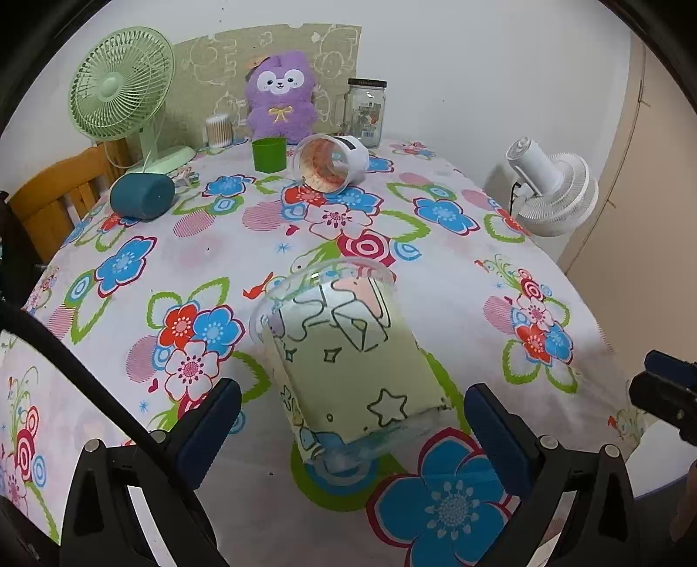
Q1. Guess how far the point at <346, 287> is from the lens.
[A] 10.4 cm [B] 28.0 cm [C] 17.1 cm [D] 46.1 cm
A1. A

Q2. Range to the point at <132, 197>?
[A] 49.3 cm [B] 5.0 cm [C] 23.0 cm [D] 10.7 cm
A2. C

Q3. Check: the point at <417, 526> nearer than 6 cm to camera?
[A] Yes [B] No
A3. B

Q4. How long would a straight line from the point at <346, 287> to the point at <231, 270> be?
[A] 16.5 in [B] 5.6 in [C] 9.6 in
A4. B

